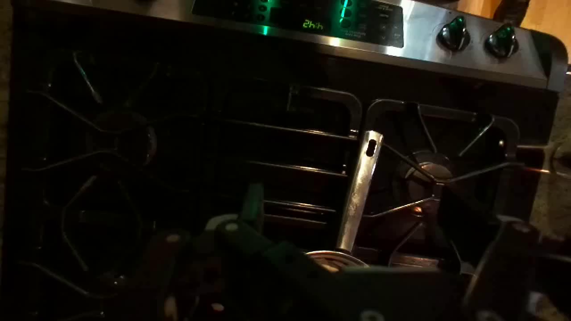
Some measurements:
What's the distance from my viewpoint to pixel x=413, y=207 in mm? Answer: 462 mm.
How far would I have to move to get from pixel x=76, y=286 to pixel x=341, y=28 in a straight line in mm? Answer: About 514 mm apart.
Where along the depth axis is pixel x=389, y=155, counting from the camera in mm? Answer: Close to 454 mm.
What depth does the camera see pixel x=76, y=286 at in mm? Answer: Around 469 mm.
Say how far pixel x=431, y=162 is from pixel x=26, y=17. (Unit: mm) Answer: Roughly 578 mm.
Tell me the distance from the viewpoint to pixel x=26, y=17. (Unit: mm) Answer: Its depth is about 434 mm.
